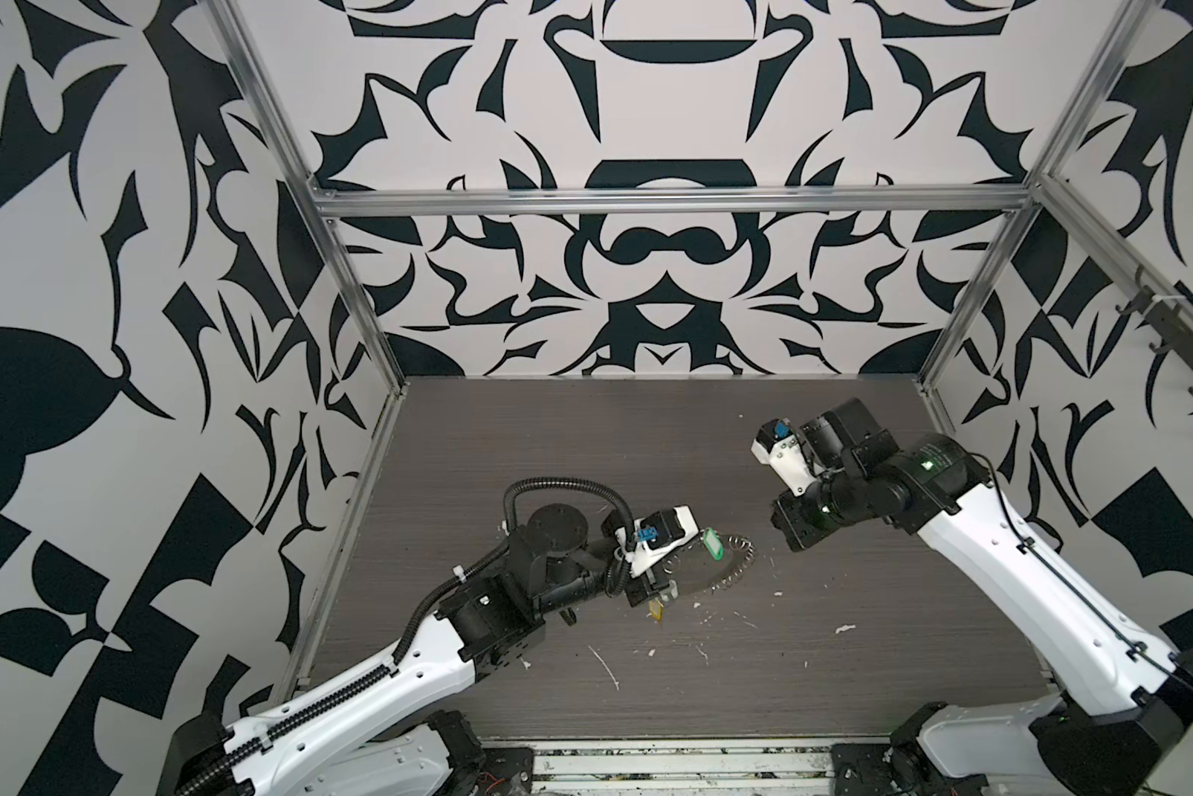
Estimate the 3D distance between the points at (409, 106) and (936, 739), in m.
1.093
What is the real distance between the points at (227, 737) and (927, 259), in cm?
119.7
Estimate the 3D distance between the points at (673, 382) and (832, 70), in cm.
63.4
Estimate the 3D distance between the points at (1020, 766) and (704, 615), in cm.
45.3
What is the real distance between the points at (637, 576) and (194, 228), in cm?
70.3
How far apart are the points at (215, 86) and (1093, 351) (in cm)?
130.4
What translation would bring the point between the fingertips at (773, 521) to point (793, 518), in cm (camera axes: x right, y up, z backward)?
-0.2, 1.9, 10.3
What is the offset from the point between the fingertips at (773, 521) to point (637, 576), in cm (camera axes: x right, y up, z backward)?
-17.9, -3.5, 15.2
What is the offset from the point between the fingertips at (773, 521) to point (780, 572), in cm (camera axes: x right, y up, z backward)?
6.2, -11.8, -20.7
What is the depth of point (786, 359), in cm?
124.2
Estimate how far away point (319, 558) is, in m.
1.002
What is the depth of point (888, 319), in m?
1.151
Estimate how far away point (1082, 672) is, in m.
0.421
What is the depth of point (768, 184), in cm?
94.7
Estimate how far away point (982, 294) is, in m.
1.084
